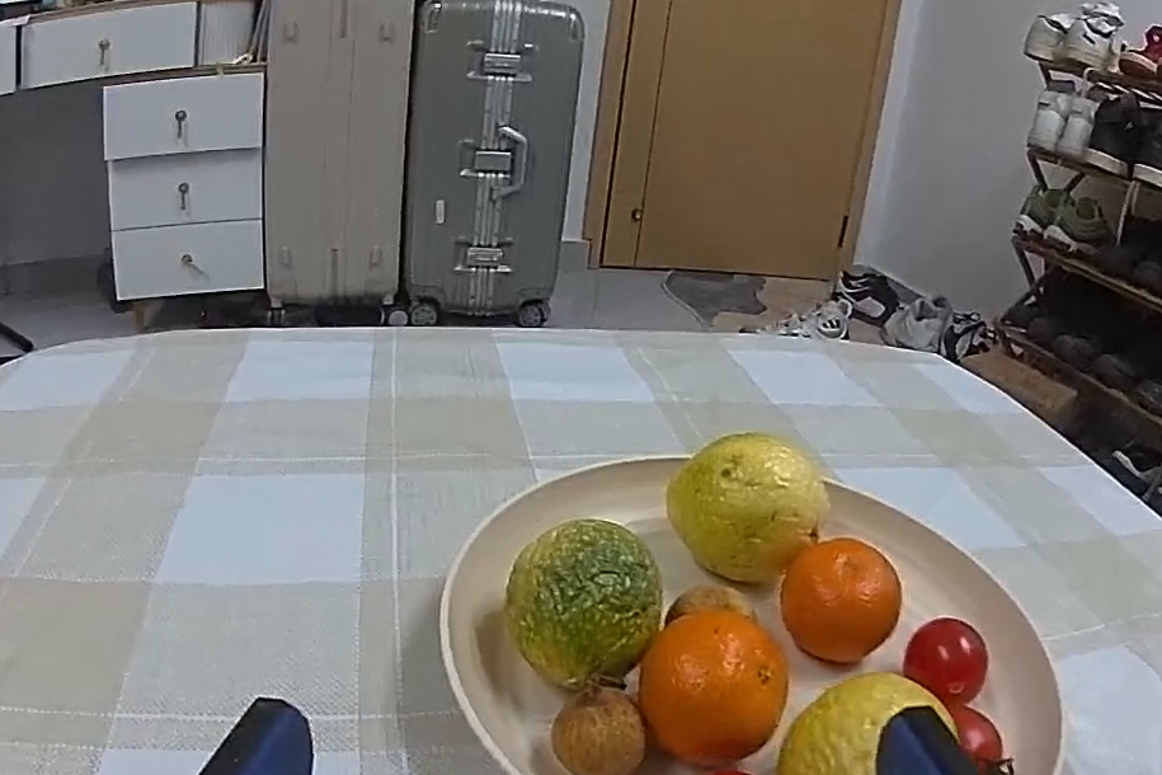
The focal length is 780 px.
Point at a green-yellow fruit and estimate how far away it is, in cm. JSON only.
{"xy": [749, 502], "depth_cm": 25.4}
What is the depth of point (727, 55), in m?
1.94
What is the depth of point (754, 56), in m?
1.96
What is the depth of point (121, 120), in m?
1.22
